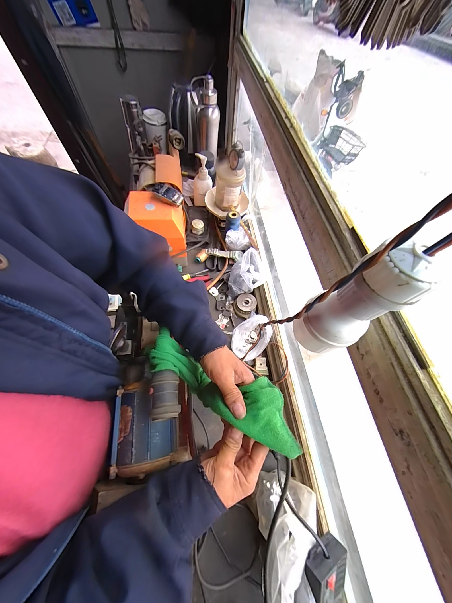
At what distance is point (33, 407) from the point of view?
17.9cm

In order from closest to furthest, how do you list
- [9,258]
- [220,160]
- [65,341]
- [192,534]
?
1. [9,258]
2. [65,341]
3. [192,534]
4. [220,160]

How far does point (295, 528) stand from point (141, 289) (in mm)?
417

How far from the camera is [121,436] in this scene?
301mm

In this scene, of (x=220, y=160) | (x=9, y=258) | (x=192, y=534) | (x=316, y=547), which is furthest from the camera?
(x=220, y=160)

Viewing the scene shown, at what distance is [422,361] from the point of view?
17.5 cm

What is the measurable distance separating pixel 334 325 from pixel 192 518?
0.259 metres

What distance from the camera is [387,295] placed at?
12.9 centimetres

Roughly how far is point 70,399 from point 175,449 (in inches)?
6.99

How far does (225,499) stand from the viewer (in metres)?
0.241

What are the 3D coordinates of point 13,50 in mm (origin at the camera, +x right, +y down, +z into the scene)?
(-630, -743, 607)

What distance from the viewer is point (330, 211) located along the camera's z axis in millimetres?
263

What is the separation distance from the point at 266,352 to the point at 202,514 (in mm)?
328

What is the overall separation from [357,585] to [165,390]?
0.392 metres

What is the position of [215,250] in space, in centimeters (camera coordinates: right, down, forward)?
(-3.2, -15.6, 62.4)

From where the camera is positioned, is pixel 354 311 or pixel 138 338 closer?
pixel 354 311

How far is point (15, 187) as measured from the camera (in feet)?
0.549

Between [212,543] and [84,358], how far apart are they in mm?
425

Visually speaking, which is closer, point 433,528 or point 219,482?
point 433,528

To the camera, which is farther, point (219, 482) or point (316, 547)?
point (316, 547)

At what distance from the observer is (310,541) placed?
30.5cm

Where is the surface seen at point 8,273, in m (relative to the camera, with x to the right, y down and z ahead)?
(-0.157, -0.020, 0.148)

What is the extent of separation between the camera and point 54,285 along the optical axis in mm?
180
